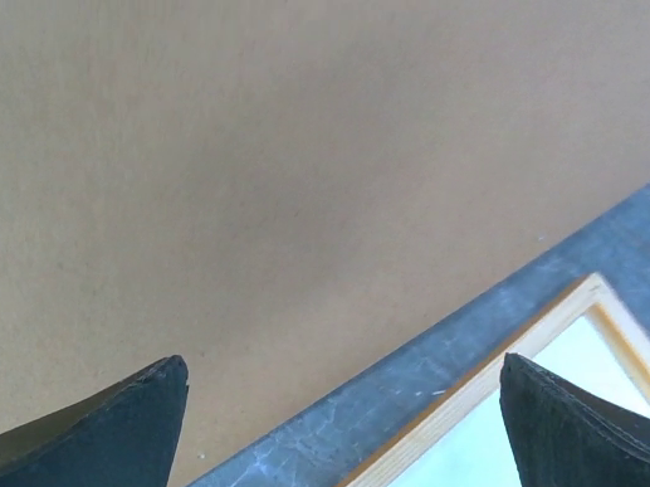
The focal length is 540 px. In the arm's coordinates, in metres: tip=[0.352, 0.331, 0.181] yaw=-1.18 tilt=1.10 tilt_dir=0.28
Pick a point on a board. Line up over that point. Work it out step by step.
Board: at (255, 164)
Going straight down, the gripper lands at: (286, 392)
Error right in the image ≈ -0.024 m
Error up in the image ≈ 0.084 m
Image right, in the arm's axes = (cos(yaw), sin(yaw)) = (cos(-1.18), sin(-1.18)) = (0.381, -0.925)
Image up, in the arm's axes = (-sin(yaw), cos(yaw)) = (0.925, 0.381)
Move = error right × image right + error up × image up = -0.024 × (0.381, -0.925) + 0.084 × (0.925, 0.381) = (0.069, 0.054) m
Goal = tip + move = (0.352, 0.331) + (0.069, 0.054) = (0.421, 0.385) m
Distance to move = √(0.069² + 0.054²) = 0.088 m
Lined up before the move (within 0.02 m)? 0.088 ≥ 0.02, so no
